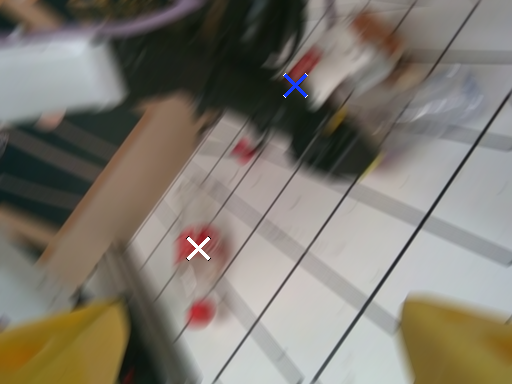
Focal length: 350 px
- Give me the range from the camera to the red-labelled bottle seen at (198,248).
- approx. 468 millimetres
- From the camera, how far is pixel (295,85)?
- approx. 335 millimetres
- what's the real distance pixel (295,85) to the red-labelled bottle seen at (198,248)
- approx. 252 millimetres
